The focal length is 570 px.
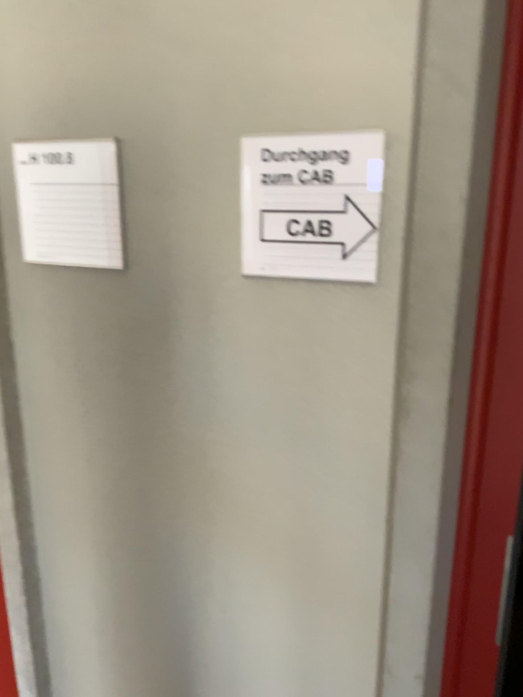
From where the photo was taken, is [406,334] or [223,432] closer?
[406,334]

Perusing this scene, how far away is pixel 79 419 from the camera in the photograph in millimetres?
1111

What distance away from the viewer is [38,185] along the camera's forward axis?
1020mm

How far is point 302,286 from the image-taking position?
0.89m

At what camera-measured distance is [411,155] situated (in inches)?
30.4

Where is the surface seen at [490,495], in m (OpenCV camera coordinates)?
(0.38, 0.25, 0.94)

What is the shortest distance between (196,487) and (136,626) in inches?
14.9

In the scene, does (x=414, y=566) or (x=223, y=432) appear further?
(x=223, y=432)

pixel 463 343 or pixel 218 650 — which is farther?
pixel 218 650

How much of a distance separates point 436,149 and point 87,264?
606 mm

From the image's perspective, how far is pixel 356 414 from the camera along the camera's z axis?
2.96 ft

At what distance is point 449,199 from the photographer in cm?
75

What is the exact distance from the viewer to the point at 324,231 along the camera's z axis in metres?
0.85

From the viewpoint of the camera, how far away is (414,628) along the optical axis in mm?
911

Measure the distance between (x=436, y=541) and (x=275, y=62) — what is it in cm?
76

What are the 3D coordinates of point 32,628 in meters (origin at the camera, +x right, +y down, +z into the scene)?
(-0.51, 0.64, 1.28)

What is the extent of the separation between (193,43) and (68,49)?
231 millimetres

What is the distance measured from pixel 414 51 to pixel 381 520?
69 cm

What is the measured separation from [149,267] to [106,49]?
35 centimetres

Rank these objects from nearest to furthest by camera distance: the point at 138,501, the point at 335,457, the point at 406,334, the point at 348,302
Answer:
1. the point at 406,334
2. the point at 348,302
3. the point at 335,457
4. the point at 138,501

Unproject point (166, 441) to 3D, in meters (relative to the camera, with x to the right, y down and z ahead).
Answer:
(-0.17, 0.18, 1.05)

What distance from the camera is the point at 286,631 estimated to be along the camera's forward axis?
3.45 feet

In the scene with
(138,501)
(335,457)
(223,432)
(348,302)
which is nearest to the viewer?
(348,302)
